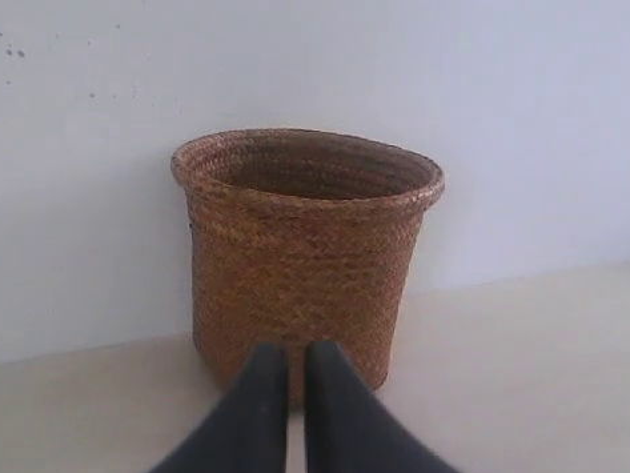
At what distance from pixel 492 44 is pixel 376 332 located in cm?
38.3

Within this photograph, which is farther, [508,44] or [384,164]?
[508,44]

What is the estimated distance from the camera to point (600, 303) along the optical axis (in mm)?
918

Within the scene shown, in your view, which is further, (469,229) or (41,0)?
(469,229)

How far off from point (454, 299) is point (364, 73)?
0.346m

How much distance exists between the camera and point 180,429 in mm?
605

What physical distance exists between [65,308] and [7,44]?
10.74 inches

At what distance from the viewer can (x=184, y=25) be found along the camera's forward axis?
635 mm

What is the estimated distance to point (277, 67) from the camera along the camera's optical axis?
0.686 meters

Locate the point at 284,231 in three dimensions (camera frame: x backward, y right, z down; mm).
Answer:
(-537, -25, -4)

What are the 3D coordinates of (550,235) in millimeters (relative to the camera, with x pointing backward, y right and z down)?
(-947, 335, -2)

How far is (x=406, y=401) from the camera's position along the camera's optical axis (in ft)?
2.190

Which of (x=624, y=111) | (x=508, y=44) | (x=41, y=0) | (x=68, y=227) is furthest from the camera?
(x=624, y=111)

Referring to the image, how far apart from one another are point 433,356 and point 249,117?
0.340 m

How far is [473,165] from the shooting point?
840 mm

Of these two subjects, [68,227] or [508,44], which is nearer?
[68,227]

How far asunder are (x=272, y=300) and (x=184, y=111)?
226 millimetres

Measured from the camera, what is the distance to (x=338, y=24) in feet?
2.282

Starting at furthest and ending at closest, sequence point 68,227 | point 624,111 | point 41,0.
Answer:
point 624,111 → point 68,227 → point 41,0

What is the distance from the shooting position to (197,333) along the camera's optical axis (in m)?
0.675

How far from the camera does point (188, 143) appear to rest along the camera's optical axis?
665mm

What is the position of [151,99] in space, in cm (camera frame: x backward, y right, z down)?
(-64.7, -16.2, -13.6)
